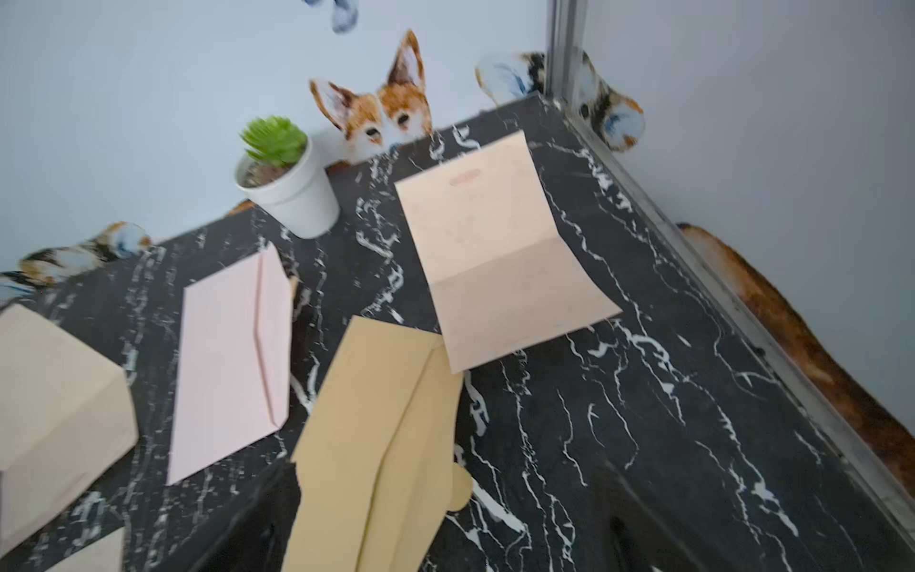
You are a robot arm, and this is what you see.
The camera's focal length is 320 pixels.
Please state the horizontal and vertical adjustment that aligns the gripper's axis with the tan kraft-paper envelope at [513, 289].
Move 6.3cm right and 4.8cm down.

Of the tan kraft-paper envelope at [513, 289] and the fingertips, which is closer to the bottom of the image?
The fingertips are closer to the bottom edge than the tan kraft-paper envelope at [513, 289].

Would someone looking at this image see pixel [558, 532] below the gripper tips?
Yes.

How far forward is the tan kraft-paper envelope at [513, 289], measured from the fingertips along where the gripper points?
Approximately 21.0cm.

